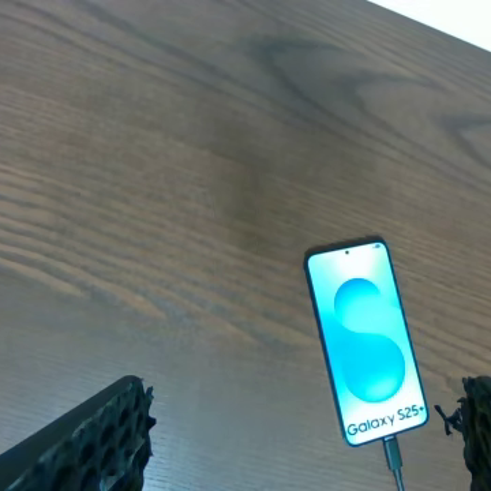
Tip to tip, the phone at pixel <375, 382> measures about 16 centimetres.
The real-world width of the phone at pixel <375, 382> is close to 7 centimetres.
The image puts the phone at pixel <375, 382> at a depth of 36 centimetres.
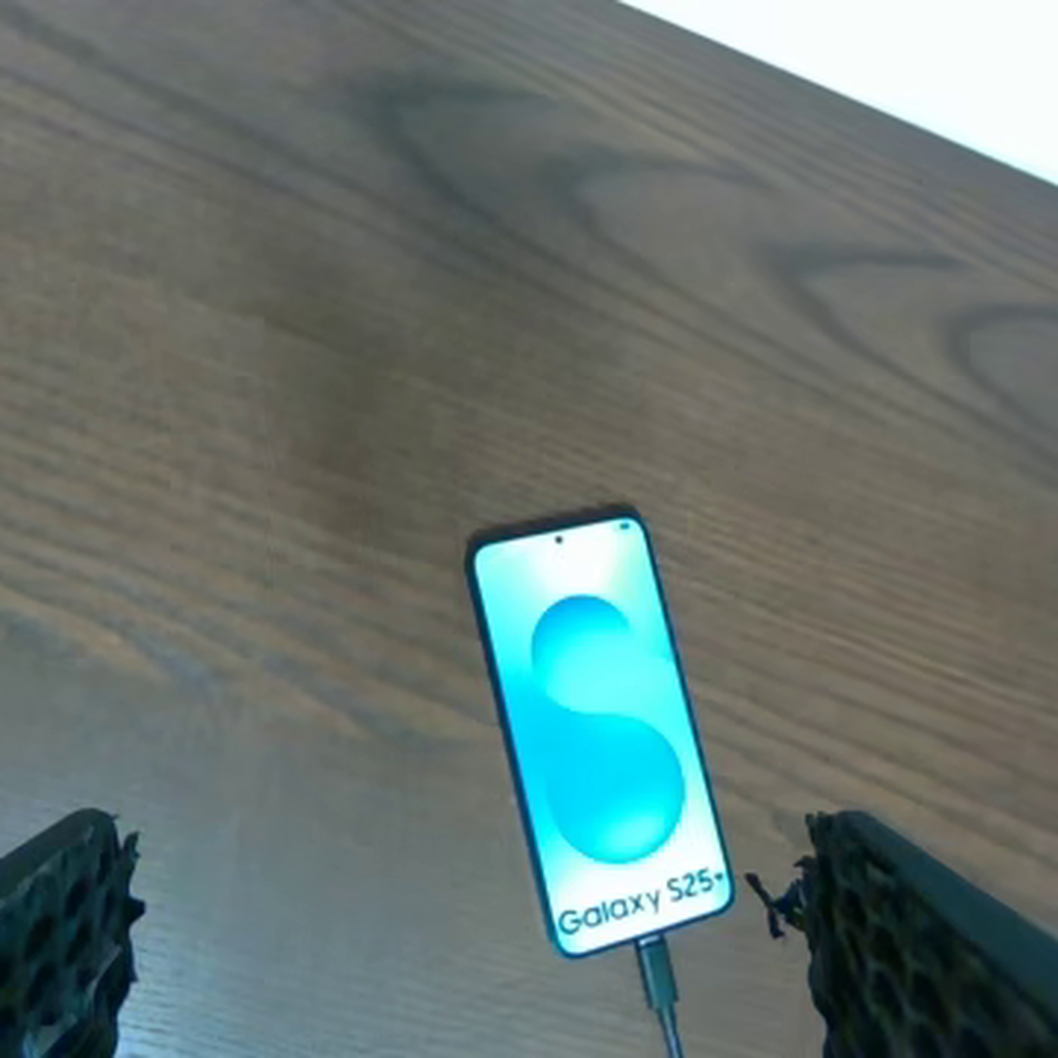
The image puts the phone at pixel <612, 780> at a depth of 36 centimetres.
